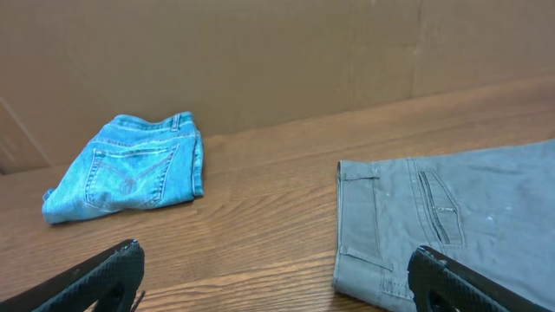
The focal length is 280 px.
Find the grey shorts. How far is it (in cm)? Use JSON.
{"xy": [465, 203], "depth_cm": 33.7}
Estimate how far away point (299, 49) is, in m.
0.550
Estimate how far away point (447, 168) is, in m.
0.398
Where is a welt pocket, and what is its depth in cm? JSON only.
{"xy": [440, 204], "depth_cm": 34.0}
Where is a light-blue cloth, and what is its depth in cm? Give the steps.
Location: (135, 169)
Edges: (66, 173), (202, 151)
Apparent size = √((202 − 66)² + (173 − 151)²) = 138 px
Real size ≈ 21.8 cm
Distance from the camera = focal length × real size ÷ apparent size = 280 × 21.8 ÷ 138 = 44.2 cm
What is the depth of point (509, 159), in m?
0.393
